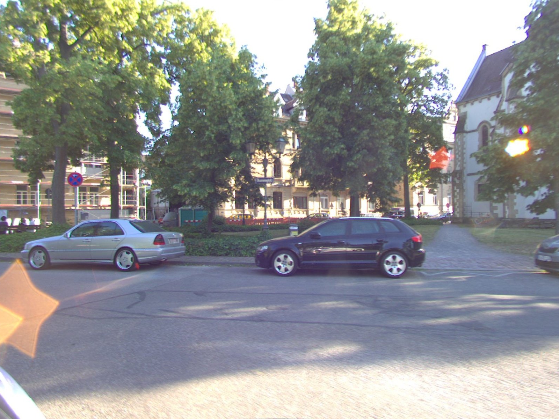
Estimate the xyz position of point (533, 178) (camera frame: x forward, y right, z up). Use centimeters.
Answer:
(1150, 842, 100)

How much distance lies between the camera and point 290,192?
46104 mm

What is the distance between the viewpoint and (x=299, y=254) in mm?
8310

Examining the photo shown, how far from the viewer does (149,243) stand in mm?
9189

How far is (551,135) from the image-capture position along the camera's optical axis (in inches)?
422

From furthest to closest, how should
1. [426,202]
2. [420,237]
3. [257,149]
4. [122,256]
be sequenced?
[426,202], [257,149], [122,256], [420,237]

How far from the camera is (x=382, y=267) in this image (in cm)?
804

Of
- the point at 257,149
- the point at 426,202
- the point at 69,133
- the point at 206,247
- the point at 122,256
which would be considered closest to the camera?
the point at 122,256

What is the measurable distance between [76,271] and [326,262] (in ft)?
22.5

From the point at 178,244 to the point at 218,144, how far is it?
403 cm

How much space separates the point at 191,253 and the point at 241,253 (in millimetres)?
1809

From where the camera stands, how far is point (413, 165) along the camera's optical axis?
120 feet

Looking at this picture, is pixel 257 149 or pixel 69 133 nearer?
pixel 257 149

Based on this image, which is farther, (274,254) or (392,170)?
(392,170)

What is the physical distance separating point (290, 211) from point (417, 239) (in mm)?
37962

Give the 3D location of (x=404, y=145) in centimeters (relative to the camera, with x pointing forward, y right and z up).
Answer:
(1904, 686, 342)

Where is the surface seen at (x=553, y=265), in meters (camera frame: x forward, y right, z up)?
(8.06, 6.37, -1.27)

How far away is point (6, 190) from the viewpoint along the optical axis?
32039mm

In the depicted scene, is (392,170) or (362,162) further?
(392,170)

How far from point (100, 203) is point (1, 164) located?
8.68 meters

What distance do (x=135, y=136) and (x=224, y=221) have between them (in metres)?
9.24

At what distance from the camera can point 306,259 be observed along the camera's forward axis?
8333mm

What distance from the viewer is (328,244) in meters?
8.29
